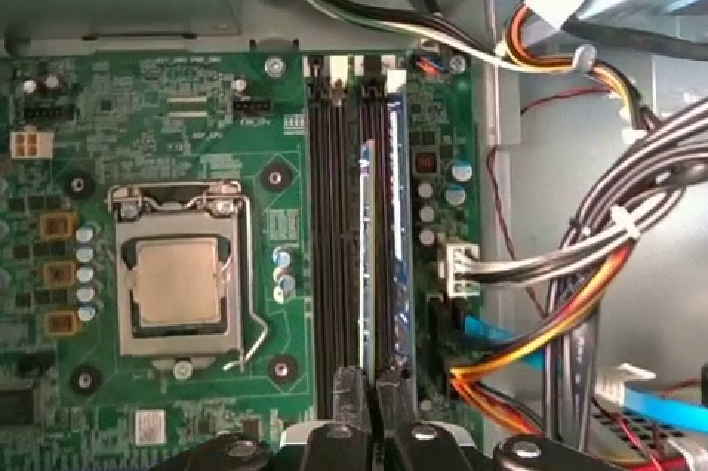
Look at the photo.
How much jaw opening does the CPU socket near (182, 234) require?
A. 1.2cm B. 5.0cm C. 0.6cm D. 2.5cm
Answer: B.
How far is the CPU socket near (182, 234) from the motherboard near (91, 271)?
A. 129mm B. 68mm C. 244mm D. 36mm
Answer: D.
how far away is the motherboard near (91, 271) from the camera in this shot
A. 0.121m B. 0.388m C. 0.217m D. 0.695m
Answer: C.
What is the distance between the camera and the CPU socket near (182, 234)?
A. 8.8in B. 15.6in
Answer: A.
